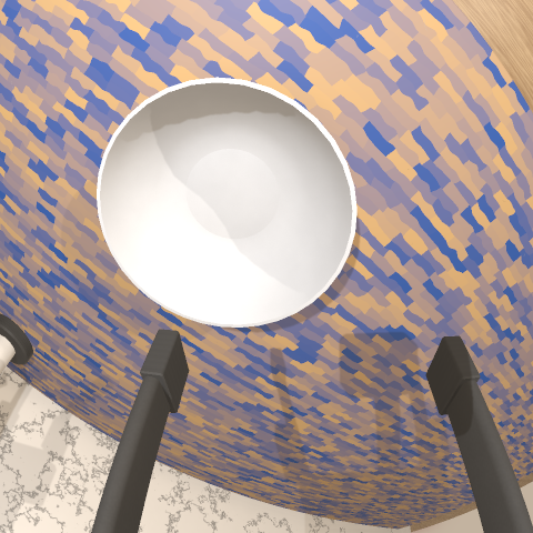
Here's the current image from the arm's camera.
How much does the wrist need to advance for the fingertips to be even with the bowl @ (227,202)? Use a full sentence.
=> In the gripper's forward direction, the gap from the tips to the bowl @ (227,202) measures 0.162 meters.
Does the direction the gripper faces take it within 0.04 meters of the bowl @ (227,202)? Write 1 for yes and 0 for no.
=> 0
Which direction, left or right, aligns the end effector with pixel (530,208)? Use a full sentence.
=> To bring the tool in line with pixel (530,208), nudge it right.
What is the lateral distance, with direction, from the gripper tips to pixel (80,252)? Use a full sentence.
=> Centering the tool tip on pixel (80,252) calls for a sideways translation of 0.222 meters left.
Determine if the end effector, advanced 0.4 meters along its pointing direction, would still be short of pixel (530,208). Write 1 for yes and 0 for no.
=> 0
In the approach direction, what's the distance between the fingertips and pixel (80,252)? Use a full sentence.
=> Projected onto the approach axis, the distance from the fingertips to pixel (80,252) comes to 0.170 meters.
